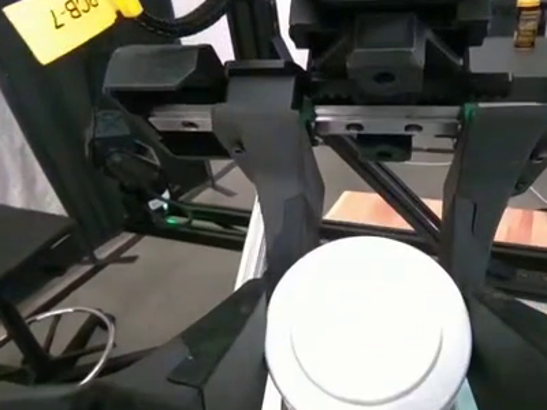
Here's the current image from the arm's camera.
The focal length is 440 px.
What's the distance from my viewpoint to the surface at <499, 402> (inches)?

3.0 inches

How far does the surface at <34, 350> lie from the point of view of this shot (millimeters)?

1392 millimeters

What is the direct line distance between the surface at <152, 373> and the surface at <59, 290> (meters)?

2.149 meters

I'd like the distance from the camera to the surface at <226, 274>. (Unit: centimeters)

189.2 centimeters

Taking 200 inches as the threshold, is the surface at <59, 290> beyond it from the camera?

No

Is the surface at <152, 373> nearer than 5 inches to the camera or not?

Yes

